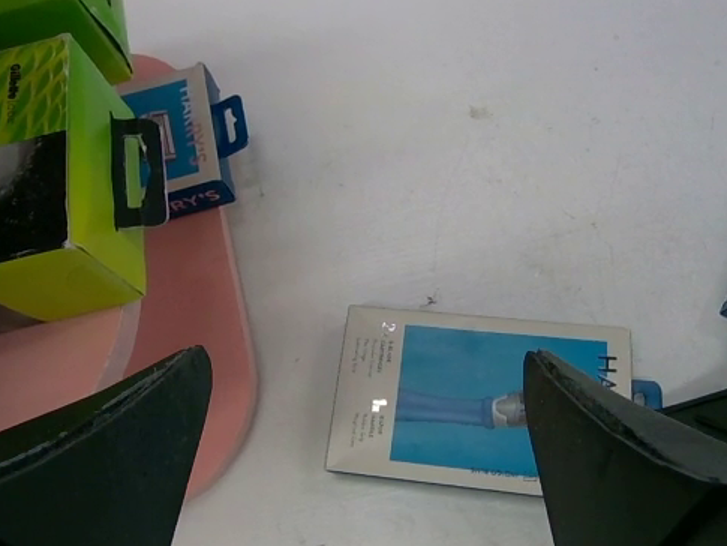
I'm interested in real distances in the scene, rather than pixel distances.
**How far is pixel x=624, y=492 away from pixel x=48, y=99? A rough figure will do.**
The distance is about 23cm.

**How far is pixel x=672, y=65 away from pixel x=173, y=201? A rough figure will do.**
The distance is about 42cm.

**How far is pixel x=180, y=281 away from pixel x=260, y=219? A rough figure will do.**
The distance is about 8cm.

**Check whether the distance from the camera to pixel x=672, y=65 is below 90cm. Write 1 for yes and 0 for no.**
1

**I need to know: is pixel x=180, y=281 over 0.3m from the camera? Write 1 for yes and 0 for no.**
1

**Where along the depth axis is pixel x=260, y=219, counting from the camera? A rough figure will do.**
It's about 49cm away.

